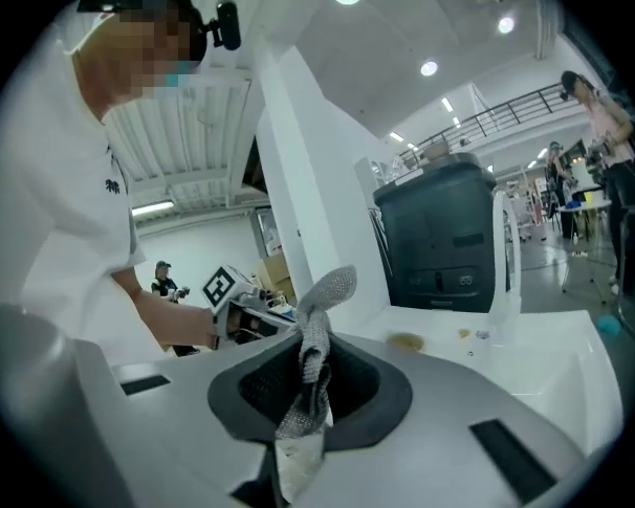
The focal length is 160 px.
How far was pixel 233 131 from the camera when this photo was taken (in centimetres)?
144.9

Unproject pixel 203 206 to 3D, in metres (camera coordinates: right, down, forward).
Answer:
(-2.383, -1.002, 2.845)

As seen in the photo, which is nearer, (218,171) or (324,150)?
(324,150)

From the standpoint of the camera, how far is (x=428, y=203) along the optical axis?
56.1 cm

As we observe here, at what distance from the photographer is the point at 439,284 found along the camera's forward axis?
58.5 centimetres

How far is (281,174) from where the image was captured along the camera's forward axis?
1.379 m

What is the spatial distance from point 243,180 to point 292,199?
2400 mm

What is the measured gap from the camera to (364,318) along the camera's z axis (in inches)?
22.33

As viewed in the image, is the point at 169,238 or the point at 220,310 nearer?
the point at 220,310

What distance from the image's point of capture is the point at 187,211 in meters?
2.769

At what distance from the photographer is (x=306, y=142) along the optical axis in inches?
20.48

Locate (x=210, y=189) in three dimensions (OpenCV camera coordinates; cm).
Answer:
(-201.9, -123.6, 253.7)

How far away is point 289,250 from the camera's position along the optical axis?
4.656 ft

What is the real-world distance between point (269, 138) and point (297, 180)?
3.735 feet

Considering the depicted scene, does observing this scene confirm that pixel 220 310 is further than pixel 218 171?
No

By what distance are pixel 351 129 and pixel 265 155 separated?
1611mm

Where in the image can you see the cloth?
(314, 348)

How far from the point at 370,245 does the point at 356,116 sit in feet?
14.501
